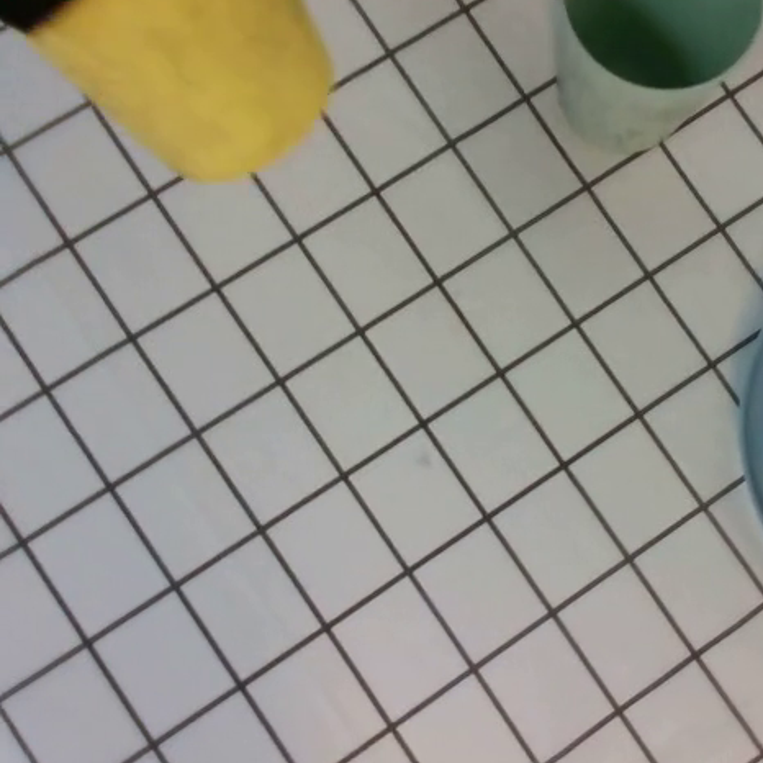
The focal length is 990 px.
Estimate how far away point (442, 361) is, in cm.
42.9
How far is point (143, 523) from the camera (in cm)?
40.9
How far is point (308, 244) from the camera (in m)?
0.43
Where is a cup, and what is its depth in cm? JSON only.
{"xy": [645, 54], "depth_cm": 43.2}
